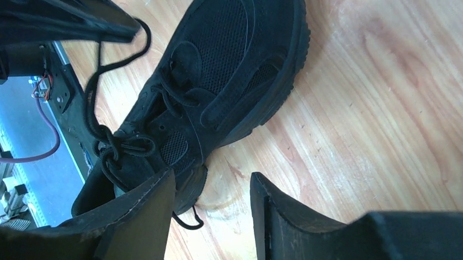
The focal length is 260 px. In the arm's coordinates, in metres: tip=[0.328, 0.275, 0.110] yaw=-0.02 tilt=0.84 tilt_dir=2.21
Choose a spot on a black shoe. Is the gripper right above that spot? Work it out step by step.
Black shoe: at (219, 84)
Where the gripper would land: (279, 141)
Gap right in the image ~ -0.013 m
Gap up in the image ~ 0.050 m
Image right, in the arm's axes = (cos(yaw), sin(yaw)) = (cos(-0.02), sin(-0.02)) = (1.000, -0.020)
Image up, in the arm's axes = (-sin(yaw), cos(yaw)) = (0.020, 1.000)
Move = gap right * image right + gap up * image up = -0.013 * (1.000, -0.020) + 0.050 * (0.020, 1.000) = (-0.012, 0.050) m
New position = tip + move = (0.328, 0.275) + (-0.012, 0.050) = (0.316, 0.325) m
Distance to move = sqrt((-0.012)**2 + 0.050**2) = 0.051 m
Lined up (within 0.02 m)? 0.051 >= 0.02, so no
